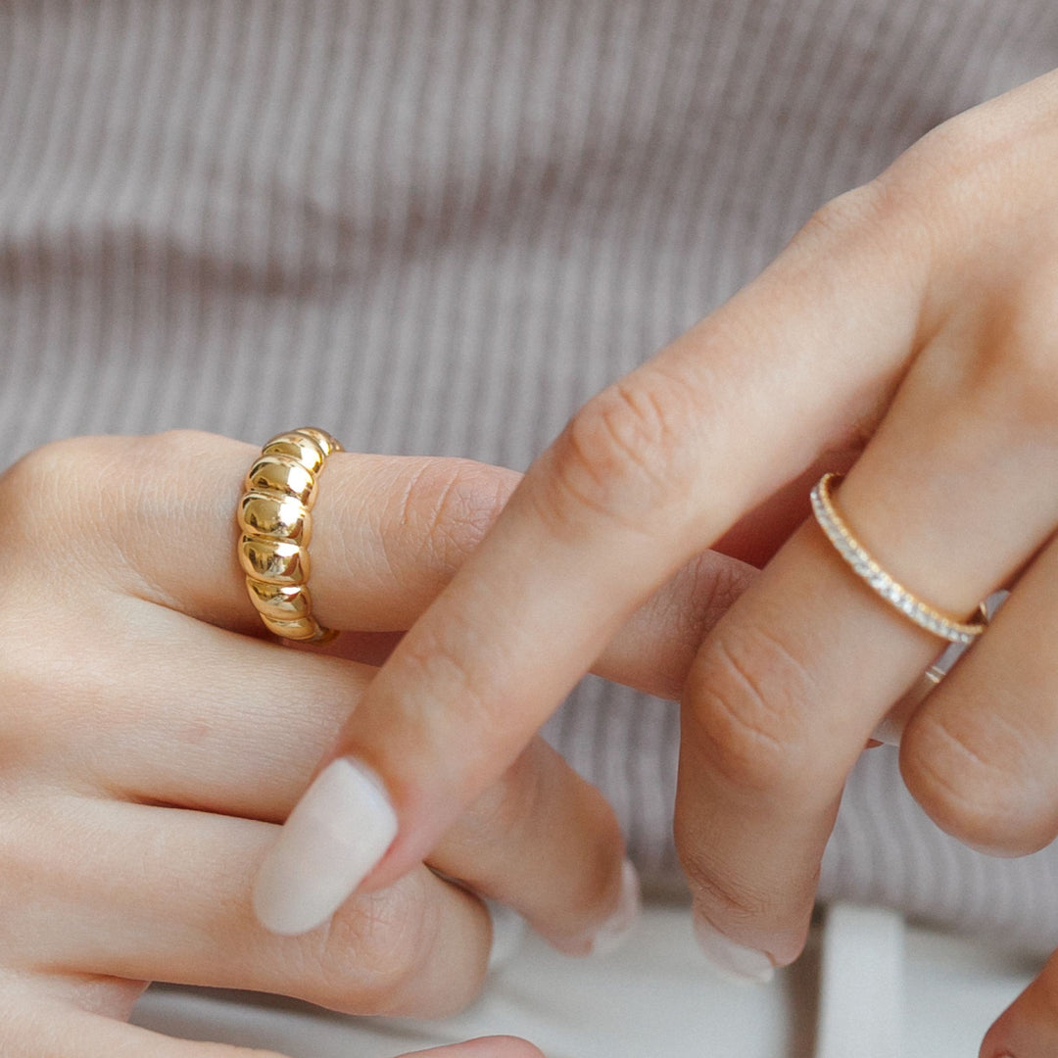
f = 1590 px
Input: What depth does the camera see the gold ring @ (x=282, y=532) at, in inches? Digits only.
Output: 6.6
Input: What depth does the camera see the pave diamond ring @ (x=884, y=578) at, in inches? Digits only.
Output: 5.8
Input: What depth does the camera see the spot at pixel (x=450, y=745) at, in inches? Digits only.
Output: 5.6
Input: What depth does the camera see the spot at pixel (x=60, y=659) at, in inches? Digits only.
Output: 6.9
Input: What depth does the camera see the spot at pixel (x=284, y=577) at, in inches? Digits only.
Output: 6.6
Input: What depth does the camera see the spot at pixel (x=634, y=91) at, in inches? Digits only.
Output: 8.7
